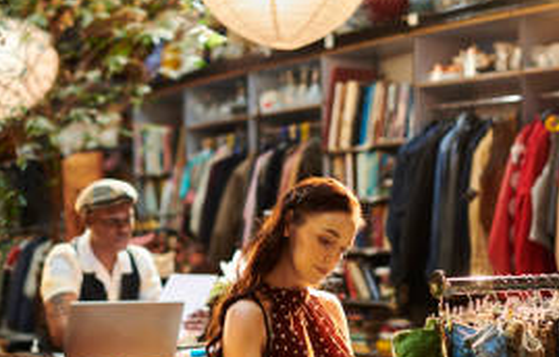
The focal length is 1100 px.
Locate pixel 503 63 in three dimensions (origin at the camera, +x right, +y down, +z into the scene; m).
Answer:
(1.15, -0.59, 5.74)

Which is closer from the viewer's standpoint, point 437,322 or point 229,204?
point 437,322

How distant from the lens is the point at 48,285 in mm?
4331

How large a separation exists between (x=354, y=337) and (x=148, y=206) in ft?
9.35

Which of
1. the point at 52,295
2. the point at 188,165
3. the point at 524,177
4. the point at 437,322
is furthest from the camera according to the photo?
the point at 188,165

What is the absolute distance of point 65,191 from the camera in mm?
8158

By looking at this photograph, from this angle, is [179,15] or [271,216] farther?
[179,15]

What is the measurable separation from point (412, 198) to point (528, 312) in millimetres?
3646

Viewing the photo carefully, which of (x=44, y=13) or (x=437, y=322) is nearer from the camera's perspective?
(x=437, y=322)

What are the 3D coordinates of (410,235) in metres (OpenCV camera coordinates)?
(0.68, 0.30, 5.74)

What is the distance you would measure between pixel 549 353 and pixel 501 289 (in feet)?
1.12

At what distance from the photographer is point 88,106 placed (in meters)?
6.72

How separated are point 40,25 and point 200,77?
2105 mm

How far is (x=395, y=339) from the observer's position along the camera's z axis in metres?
2.00

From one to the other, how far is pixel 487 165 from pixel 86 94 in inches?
89.9

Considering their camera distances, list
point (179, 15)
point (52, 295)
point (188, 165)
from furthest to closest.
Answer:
1. point (188, 165)
2. point (179, 15)
3. point (52, 295)

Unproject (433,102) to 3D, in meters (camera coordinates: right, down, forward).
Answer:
(0.85, -0.41, 6.13)

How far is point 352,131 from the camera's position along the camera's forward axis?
6494 millimetres

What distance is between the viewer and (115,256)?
4.46 metres

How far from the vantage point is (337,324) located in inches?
96.6

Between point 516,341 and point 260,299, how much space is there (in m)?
0.55

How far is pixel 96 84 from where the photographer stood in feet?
21.1

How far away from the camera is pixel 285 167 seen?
6.76m
